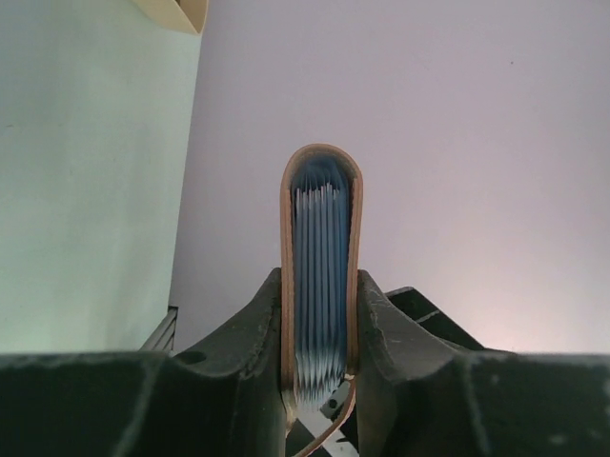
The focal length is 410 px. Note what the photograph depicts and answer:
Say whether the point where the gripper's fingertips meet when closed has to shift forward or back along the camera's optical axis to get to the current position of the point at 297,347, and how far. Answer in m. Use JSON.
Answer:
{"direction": "back", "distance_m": 0.035}

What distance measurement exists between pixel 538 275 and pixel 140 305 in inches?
28.93

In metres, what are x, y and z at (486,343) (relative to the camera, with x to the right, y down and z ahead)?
(0.368, 0.233, 0.805)

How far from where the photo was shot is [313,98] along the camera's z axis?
0.72m

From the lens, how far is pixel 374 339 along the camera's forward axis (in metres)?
0.08

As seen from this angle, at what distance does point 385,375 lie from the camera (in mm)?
64

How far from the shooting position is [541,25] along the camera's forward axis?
0.74 m

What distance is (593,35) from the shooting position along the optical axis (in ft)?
2.48

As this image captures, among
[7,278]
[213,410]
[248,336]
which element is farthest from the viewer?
[7,278]

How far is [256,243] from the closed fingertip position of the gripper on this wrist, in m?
0.60

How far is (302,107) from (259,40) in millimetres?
132

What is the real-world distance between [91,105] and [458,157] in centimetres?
64.8

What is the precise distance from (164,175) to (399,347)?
0.49 meters

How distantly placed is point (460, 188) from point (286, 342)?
0.73 m

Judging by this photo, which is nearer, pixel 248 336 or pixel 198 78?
pixel 248 336

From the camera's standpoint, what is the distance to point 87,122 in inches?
11.10

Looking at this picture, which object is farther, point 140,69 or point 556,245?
point 556,245

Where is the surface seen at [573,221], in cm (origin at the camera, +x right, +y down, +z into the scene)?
(54.3, -1.4, 79.4)

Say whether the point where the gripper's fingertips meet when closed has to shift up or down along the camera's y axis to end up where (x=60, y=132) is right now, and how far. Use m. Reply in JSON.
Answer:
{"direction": "up", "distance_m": 0.075}

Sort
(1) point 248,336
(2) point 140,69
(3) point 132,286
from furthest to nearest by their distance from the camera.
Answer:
(3) point 132,286 → (2) point 140,69 → (1) point 248,336

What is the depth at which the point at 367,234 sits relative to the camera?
0.76 meters

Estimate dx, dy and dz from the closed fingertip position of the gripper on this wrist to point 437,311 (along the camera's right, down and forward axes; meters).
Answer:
(0.077, 0.034, 0.105)

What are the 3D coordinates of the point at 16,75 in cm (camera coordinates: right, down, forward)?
(-13.6, -7.3, 20.1)

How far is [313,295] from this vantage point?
11.9 centimetres

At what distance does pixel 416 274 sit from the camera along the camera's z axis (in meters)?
0.78

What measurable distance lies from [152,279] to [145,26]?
0.996 ft

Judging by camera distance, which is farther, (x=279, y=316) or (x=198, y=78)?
(x=198, y=78)
